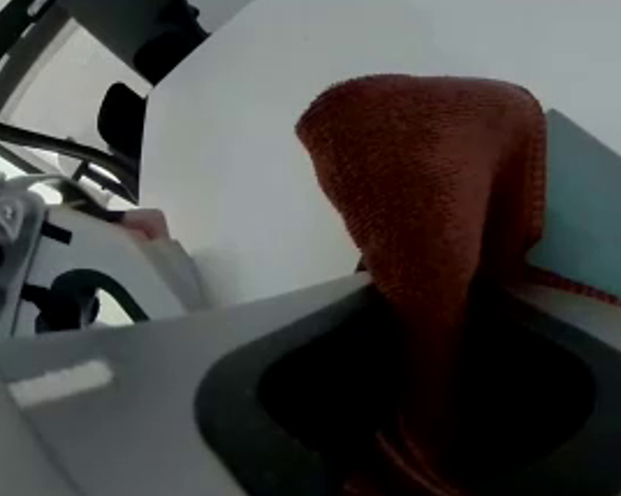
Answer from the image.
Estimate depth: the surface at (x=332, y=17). That's 242 millimeters.
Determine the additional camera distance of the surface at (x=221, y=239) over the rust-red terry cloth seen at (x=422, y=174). It's 147 millimeters farther away.
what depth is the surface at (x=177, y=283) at Estimated at 179 millimeters.
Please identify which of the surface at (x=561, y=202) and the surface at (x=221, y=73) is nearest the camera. I'd say the surface at (x=561, y=202).
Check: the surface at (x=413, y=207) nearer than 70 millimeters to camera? no
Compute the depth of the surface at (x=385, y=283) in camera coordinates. Looks like 98 millimeters.
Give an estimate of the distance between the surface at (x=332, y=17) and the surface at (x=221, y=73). That's roughly 126 millimeters.
